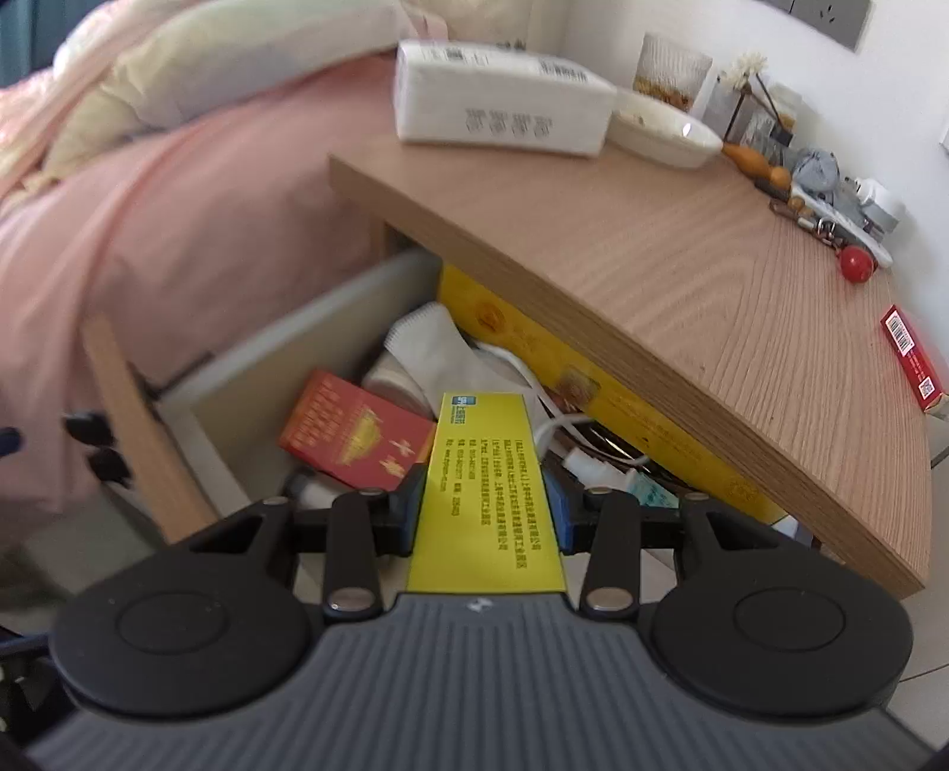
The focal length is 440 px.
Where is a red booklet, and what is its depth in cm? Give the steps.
Position in the image: (356, 433)
Edges: (336, 481), (377, 395)
Size in pixels = sqrt((377 - 336)^2 + (481 - 395)^2) = 95 px
Real size ≈ 5.6 cm
Depth = focal length * real size / size in pixels = 440 * 5.6 / 95 = 25.9 cm
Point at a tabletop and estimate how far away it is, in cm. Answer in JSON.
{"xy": [682, 267], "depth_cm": 21.2}
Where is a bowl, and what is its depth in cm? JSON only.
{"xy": [659, 137], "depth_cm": 29.1}
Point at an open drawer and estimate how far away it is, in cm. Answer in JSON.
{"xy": [238, 392], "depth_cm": 22.5}
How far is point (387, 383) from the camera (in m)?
0.259
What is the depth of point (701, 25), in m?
0.372
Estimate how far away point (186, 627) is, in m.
0.042
